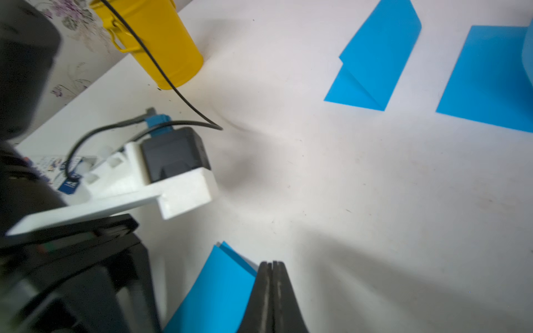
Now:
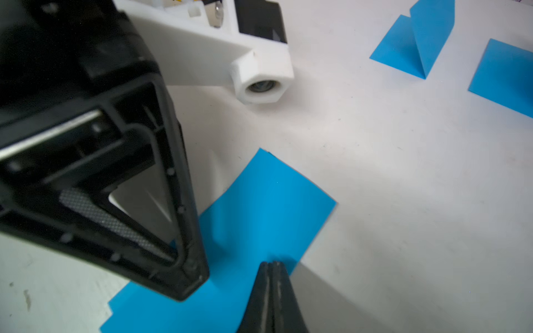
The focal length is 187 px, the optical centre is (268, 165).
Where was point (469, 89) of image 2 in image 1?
[437, 110]
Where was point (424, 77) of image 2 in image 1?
[382, 109]
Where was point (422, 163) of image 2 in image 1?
[375, 225]
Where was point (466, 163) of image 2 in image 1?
[428, 215]
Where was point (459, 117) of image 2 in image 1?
[423, 152]
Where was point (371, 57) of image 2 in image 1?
[326, 99]
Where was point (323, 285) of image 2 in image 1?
out of view
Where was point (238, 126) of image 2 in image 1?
[201, 214]
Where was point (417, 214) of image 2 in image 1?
[365, 293]
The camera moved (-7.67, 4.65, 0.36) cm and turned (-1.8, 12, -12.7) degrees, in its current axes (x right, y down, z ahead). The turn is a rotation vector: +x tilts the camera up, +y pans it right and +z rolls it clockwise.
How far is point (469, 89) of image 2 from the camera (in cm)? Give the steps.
Match in image 1: (437, 110)
Lens distortion: small
With the camera's turn undone = (437, 110) rotated by (1.8, -12, 12.7) degrees = (384, 141)
Disparity in x = 384 - 469 = -85 px
Pixels from centre = 384 - 268 = 116 px
Depth = (focal length * move right - pixels from centre * move ahead) / disparity = (187 * (-7.67) - 116 * 0.36) / (-85) = (-1434.29 - 41.76) / (-85) = -1476.05 / (-85) = 17.4 cm
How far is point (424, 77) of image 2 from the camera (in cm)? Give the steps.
Match in image 1: (382, 109)
Lens distortion: small
With the camera's turn undone = (382, 109) rotated by (1.8, -12, 12.7) degrees = (343, 129)
Disparity in x = 343 - 424 = -81 px
Pixels from centre = 343 - 268 = 75 px
Depth = (focal length * move right - pixels from centre * move ahead) / disparity = (187 * (-7.67) - 75 * 0.36) / (-81) = (-1434.29 - 27) / (-81) = -1461.29 / (-81) = 18.0 cm
